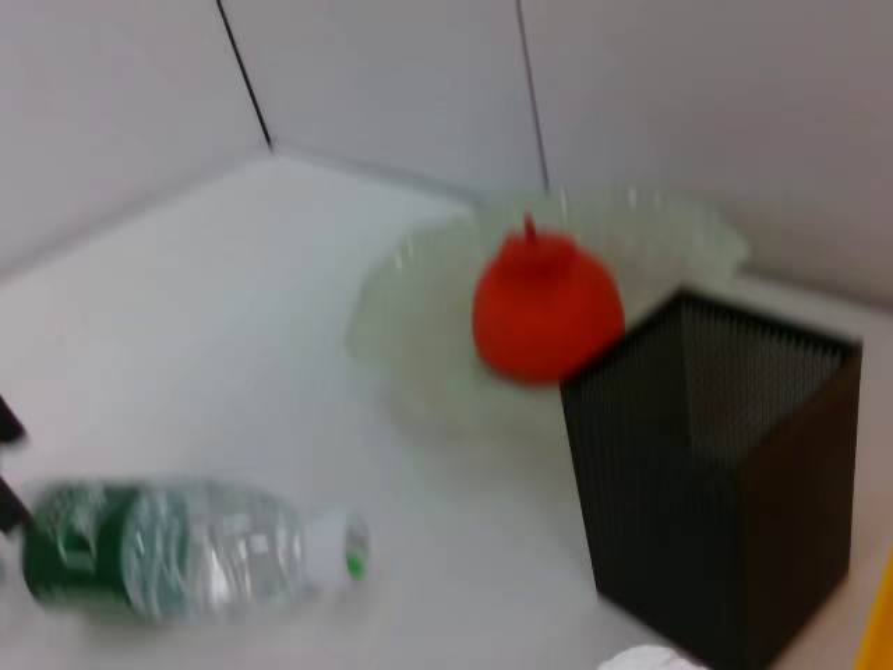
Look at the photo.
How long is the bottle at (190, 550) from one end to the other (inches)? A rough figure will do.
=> Approx. 6 in.
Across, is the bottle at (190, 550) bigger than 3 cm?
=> Yes.
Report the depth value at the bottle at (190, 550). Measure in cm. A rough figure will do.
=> Approx. 36 cm.
